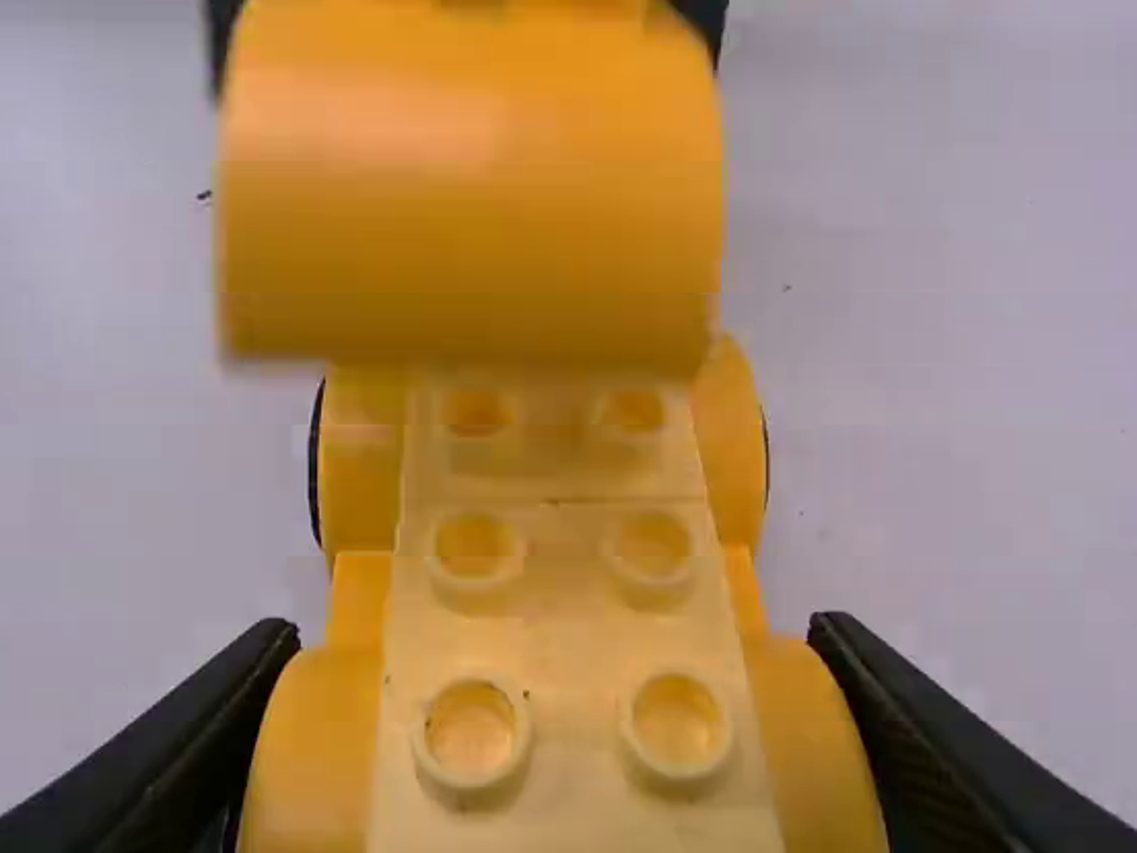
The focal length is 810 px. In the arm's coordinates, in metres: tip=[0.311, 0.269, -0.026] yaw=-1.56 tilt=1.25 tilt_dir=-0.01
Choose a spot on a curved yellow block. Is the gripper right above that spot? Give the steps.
Curved yellow block: pixel (470, 167)
Where the gripper would land: (564, 664)
Gap right in the image ~ -0.010 m
Gap up in the image ~ 0.005 m
Image right, in the arm's axes = (cos(yaw), sin(yaw)) = (cos(-1.56), sin(-1.56)) = (0.011, -1.000)
Image up, in the arm's axes = (-sin(yaw), cos(yaw)) = (1.000, 0.011)
Move = gap right * image right + gap up * image up = -0.010 * (0.011, -1.000) + 0.005 * (1.000, 0.011) = (0.005, 0.010) m
Goal = tip + move = (0.311, 0.269) + (0.005, 0.010) = (0.316, 0.279) m
Length of the move = sqrt(0.005**2 + 0.010**2) = 0.011 m
Lined up (within 0.02 m)? 0.011 < 0.02, so yes
